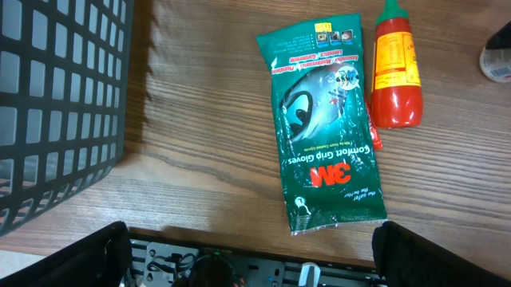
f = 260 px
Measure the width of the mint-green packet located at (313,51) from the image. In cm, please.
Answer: Something like 12.6 centimetres.
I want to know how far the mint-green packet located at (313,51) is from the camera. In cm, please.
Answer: Close to 34.0 centimetres.
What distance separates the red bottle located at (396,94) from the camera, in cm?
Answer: The camera is 32.3 centimetres from the red bottle located at (396,94).
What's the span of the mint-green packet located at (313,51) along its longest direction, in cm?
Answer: 28.4 centimetres or so.
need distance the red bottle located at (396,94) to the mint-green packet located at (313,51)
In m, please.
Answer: Roughly 0.118 metres.
